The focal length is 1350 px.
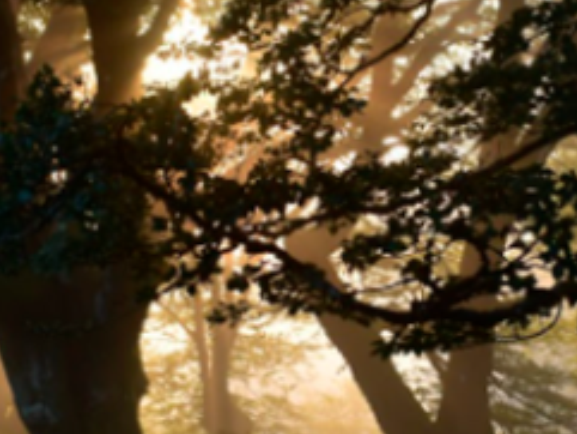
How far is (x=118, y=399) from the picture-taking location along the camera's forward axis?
13661mm

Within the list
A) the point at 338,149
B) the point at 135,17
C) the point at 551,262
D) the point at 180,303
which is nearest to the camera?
the point at 551,262

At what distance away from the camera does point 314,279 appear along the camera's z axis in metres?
7.50

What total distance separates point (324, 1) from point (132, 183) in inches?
75.0

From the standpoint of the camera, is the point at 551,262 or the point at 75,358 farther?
the point at 75,358

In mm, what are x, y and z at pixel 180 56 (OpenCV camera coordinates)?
(-712, -1070, 9064)

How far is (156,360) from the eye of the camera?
31937 mm

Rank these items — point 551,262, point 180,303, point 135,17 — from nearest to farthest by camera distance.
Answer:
1. point 551,262
2. point 135,17
3. point 180,303

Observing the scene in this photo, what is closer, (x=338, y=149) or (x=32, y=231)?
(x=32, y=231)

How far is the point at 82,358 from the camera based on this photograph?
1349 cm

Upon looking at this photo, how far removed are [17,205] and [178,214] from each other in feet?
2.90

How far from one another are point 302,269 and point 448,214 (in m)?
0.90

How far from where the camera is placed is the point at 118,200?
7.27 m

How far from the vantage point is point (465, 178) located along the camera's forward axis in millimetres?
7586

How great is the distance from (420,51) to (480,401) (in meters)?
4.94

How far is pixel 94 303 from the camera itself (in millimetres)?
13213

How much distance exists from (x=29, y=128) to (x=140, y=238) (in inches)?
39.9

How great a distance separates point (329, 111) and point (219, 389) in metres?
20.1

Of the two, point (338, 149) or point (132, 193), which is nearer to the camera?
point (132, 193)

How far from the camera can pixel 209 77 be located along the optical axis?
315 inches

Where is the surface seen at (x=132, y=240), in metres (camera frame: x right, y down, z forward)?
(-0.85, 0.13, 7.53)

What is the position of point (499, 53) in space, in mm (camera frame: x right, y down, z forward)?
(1314, -1015, 8337)

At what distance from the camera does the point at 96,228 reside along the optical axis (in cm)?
776
